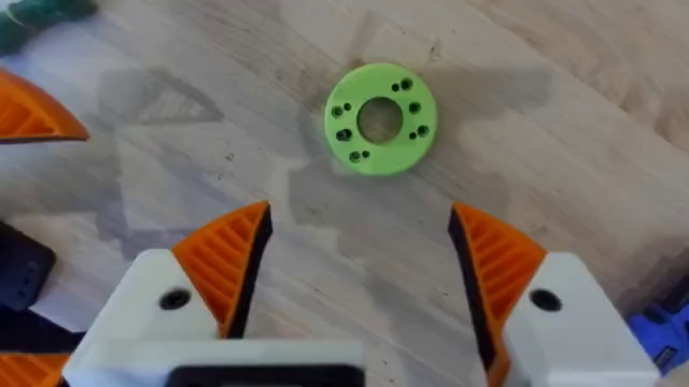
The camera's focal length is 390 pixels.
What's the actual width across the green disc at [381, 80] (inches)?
3.4 inches.
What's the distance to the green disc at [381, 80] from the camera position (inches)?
11.8 inches.
